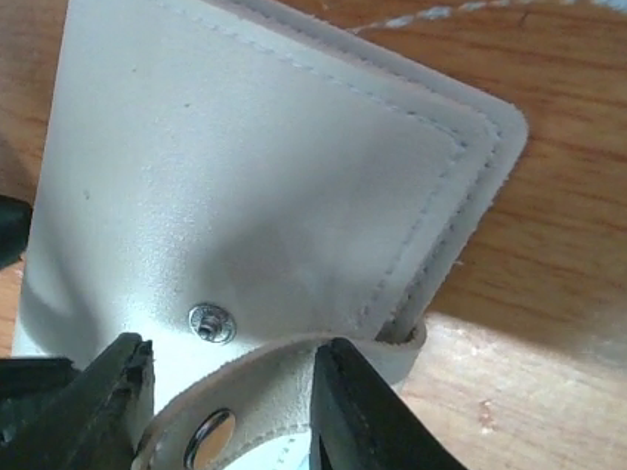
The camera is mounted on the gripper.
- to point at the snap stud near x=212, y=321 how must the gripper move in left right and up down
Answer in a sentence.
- It needs 0.5 cm left and 0.1 cm up.
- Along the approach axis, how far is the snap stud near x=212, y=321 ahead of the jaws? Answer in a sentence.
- I'd say 0.7 cm.
